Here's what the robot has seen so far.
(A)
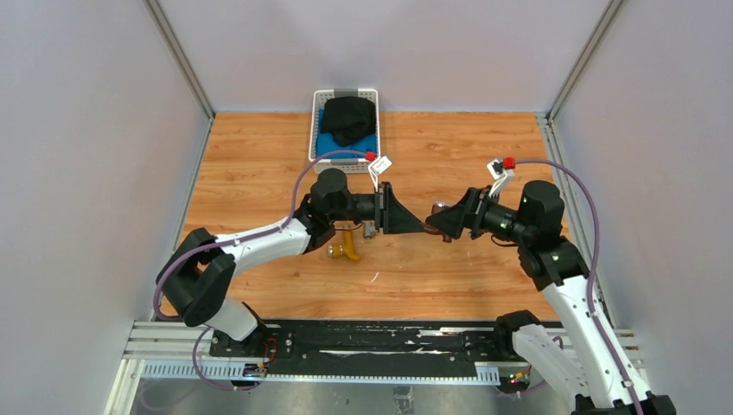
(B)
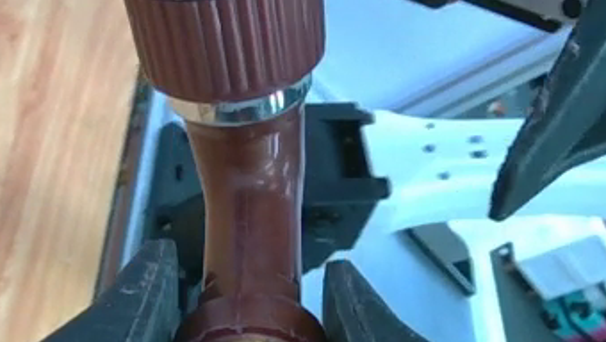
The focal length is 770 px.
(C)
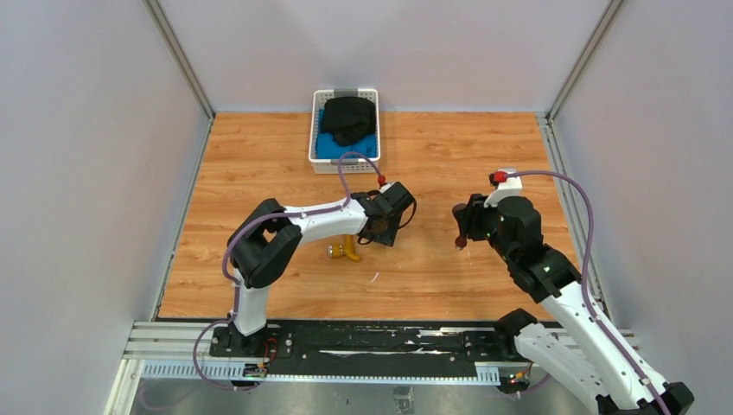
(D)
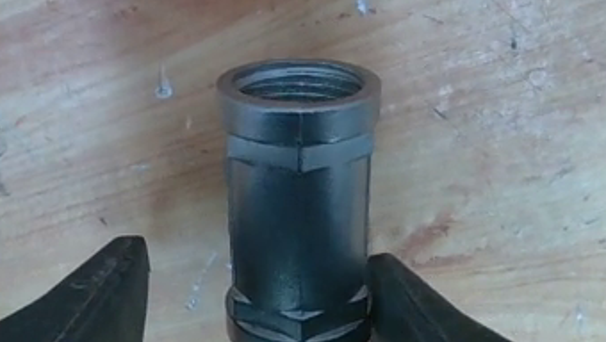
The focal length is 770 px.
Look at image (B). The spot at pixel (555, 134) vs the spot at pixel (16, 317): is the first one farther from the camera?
No.
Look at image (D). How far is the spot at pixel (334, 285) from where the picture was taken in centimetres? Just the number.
12.5
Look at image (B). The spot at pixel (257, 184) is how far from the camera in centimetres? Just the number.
14.7
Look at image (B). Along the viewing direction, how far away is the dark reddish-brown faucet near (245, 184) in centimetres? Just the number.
14.7
